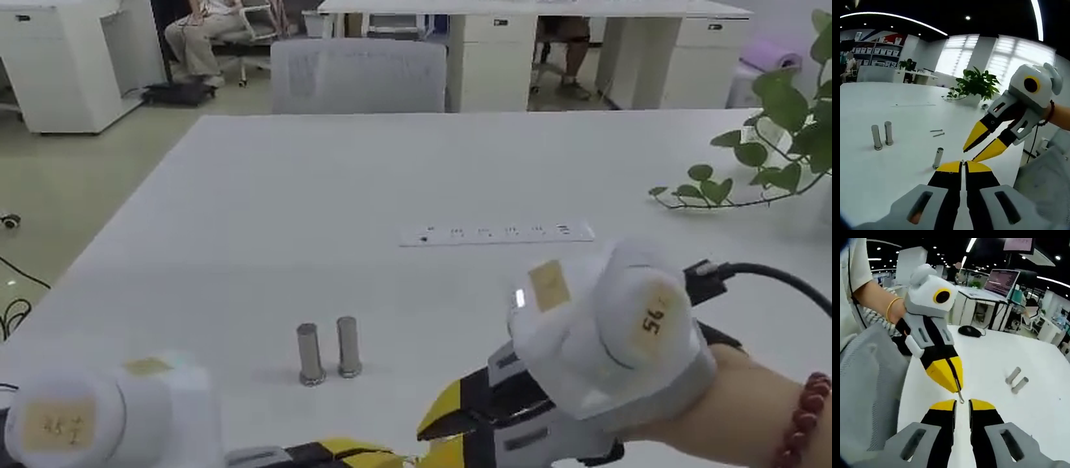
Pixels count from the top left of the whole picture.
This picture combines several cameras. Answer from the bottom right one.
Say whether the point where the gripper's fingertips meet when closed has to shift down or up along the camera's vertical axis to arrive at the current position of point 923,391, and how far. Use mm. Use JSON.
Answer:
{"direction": "down", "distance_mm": 32}

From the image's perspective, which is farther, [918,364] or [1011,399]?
[918,364]

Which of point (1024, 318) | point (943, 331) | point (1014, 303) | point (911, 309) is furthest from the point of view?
point (1024, 318)

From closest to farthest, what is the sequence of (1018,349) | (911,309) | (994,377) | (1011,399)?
(911,309)
(1011,399)
(994,377)
(1018,349)

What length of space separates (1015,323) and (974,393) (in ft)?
7.720

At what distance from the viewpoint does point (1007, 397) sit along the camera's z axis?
0.245 metres

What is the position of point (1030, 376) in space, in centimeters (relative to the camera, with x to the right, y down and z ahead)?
(30.0, 9.3, 31.4)

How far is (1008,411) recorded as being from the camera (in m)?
0.212

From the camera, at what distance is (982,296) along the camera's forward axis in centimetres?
51.1

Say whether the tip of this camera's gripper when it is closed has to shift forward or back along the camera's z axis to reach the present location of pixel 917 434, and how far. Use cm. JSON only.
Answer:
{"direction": "back", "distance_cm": 7.3}

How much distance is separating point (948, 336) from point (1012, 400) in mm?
250

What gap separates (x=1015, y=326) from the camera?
6.820 ft

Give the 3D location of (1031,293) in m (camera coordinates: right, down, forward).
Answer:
(3.997, -3.201, 3.559)

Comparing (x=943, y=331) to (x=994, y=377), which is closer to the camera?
(x=943, y=331)

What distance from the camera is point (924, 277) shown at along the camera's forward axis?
113mm

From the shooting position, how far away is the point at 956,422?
0.186 metres

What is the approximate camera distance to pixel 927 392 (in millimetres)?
237

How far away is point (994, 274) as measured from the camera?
0.584m

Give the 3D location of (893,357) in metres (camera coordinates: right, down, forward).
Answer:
(-0.173, 0.011, 0.251)

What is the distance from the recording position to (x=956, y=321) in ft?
7.032

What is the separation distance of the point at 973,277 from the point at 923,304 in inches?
214.13

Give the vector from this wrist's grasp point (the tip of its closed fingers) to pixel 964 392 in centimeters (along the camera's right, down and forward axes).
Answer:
(1.5, 3.8, 12.6)

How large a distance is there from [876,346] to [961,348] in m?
0.290

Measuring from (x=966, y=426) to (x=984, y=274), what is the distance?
5626 millimetres

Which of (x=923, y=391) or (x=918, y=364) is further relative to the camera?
(x=918, y=364)

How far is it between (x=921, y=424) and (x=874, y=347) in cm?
22.3

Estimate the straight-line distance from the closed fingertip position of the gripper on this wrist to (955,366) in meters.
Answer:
0.049
